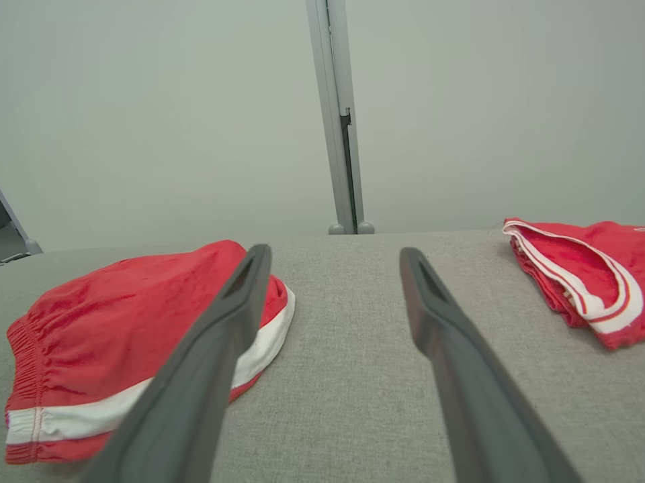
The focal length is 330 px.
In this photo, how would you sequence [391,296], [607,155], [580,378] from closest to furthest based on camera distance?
1. [580,378]
2. [391,296]
3. [607,155]

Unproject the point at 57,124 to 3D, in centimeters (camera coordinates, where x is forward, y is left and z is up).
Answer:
(81.3, 65.2, 28.9)

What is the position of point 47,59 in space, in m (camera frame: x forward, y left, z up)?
(0.732, 0.618, 0.410)

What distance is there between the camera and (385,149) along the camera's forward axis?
0.678 metres

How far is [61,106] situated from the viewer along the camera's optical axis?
785mm

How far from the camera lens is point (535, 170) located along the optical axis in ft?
2.071

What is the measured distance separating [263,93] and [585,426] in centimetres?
70.0

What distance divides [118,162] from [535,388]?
94.6 cm

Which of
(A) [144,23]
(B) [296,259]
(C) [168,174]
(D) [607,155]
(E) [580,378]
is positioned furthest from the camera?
(C) [168,174]

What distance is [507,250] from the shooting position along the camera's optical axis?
38.7 cm

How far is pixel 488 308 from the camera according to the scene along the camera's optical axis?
0.298 meters

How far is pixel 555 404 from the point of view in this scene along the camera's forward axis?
21.3 cm

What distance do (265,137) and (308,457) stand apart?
63.6 centimetres

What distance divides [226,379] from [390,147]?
66.4cm

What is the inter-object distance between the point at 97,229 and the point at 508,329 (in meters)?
1.069

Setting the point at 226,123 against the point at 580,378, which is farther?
the point at 226,123

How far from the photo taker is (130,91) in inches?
28.80

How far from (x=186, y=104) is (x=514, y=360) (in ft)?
2.491

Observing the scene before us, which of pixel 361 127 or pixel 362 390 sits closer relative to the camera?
pixel 362 390

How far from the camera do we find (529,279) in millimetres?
328

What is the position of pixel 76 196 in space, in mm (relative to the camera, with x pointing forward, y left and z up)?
(916, 674, 125)

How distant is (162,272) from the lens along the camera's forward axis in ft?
0.932

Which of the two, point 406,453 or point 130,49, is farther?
point 130,49
